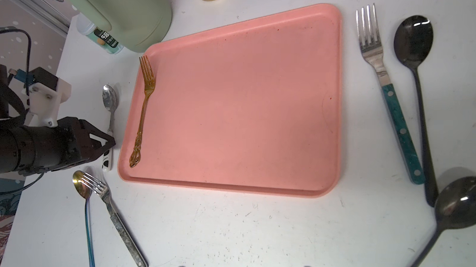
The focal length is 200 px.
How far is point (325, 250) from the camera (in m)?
0.241
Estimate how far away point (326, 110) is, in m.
0.274
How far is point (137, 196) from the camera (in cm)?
36.2
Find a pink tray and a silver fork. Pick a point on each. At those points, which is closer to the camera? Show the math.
Pink tray: at (241, 127), depth ≈ 31.4 cm
Silver fork: at (100, 188), depth ≈ 39.3 cm
Comparison: 31.4 < 39.3
Closer to the camera: pink tray
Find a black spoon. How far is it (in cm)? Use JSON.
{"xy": [414, 33], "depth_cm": 24.0}
